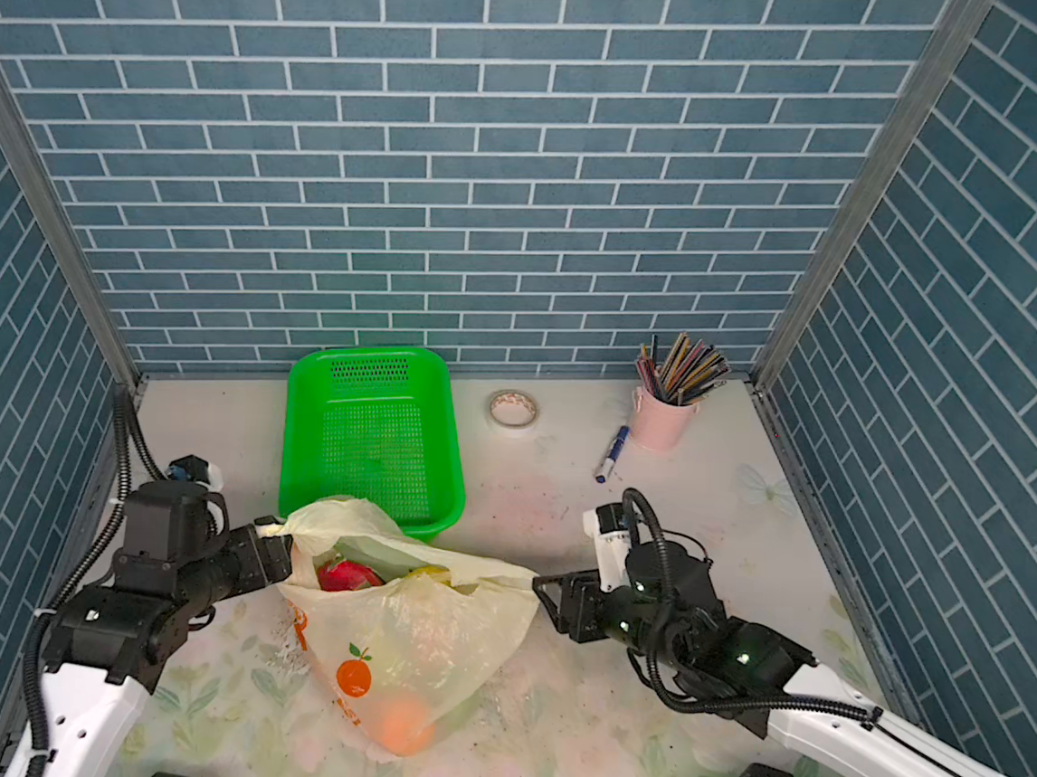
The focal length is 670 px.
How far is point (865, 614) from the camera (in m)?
0.998
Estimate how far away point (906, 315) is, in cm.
91.6
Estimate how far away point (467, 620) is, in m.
0.755
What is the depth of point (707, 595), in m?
0.592
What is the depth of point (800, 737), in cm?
53.1
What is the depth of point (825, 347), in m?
1.100
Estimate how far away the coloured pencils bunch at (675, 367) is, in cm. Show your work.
Real span ≈ 11.9 cm
Endpoints: (648, 394), (702, 340)
Span in pixels = √((702 - 648)² + (394 - 340)²) = 76 px
Distance from the camera = focal length · real span / span in pixels = 670 · 11.9 / 76 = 104.9 cm
